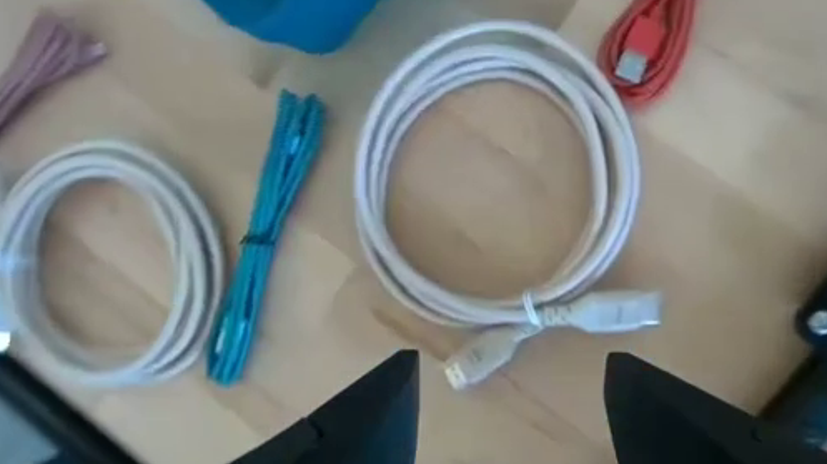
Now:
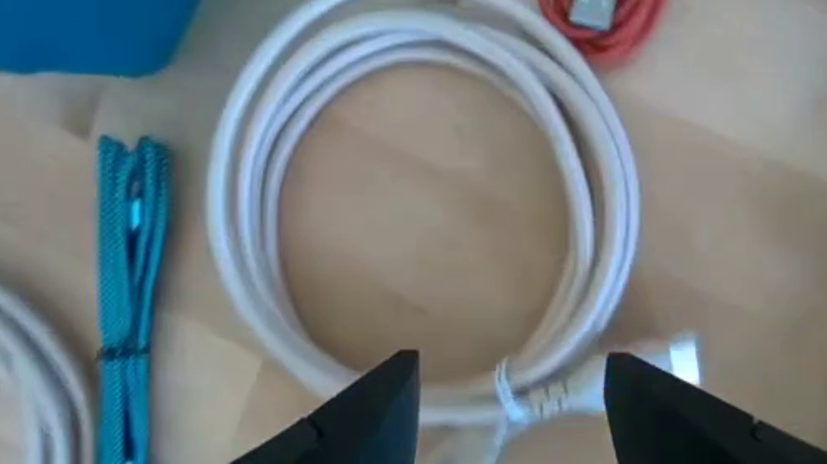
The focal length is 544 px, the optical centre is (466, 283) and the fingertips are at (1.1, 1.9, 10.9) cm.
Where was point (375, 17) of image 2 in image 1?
[492, 47]
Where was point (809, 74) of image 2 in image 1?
[760, 135]
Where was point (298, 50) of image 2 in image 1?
[437, 59]
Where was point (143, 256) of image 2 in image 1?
[291, 176]
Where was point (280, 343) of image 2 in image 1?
[382, 247]
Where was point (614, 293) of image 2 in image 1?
[611, 254]
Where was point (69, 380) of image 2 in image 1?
[214, 254]
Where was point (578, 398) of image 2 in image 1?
[576, 317]
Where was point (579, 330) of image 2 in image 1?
[584, 272]
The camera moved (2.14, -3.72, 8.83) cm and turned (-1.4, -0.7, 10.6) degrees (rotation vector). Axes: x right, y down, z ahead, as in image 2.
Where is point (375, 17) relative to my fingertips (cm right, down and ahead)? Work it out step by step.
Same point in image 1: (492, 47)
Lens distortion: small
With the camera's turn undone = (492, 47) rotated by (1.4, 0.7, -10.6) degrees = (453, 30)
Shift in x = 453 - 375 = 78 px
Pixels from centre = 453 - 466 = -13 px
Depth = (focal length * move right - pixels from centre * move ahead) / shift = (544 * 2.14 - (-13) * 8.83) / 78 = (1164.16 - (-114.79)) / 78 = 1278.95 / 78 = 16.4 cm
Right of the camera = (x - centre x) * depth / focal length = (375 - 466) * 16.4 / 544 = -2.7 cm
Down from the camera = (y - centre y) * depth / focal length = (17 - 283) * 16.4 / 544 = -8.0 cm
Offset = (right, down, depth) - fingertips = (-2.7, -8.0, 16.4) - (1.1, 1.9, 10.9) = (-3.8, -9.9, 5.5) cm
Between the fingers? no
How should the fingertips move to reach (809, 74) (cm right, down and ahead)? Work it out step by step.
Same point in image 1: (760, 135)
Lens distortion: small
With the camera's turn undone = (760, 135) rotated by (1.4, 0.7, -10.6) degrees = (737, 67)
Shift in x = 737 - 809 = -72 px
Pixels from centre = 737 - 466 = 271 px
Depth = (focal length * move right - pixels from centre * move ahead) / shift = (544 * 2.14 - 271 * 8.83) / (-72) = (1164.16 - 2392.93) / (-72) = -1228.77 / (-72) = 17.1 cm
Right of the camera: about 10.9 cm
Down from the camera: about -6.7 cm
Offset = (right, down, depth) - fingertips = (10.9, -6.7, 17.1) - (1.1, 1.9, 10.9) = (9.8, -8.6, 6.2) cm
Between the fingers? no
